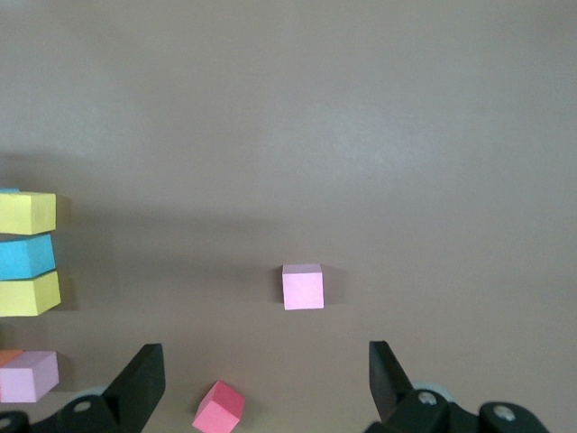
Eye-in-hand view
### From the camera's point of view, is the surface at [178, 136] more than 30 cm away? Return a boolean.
True

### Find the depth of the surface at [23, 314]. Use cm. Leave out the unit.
56.5

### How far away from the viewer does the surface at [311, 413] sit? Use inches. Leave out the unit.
25.3

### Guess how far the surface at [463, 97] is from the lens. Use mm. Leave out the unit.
568

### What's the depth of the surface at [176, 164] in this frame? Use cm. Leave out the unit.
59.2

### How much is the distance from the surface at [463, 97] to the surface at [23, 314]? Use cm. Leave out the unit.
80.3

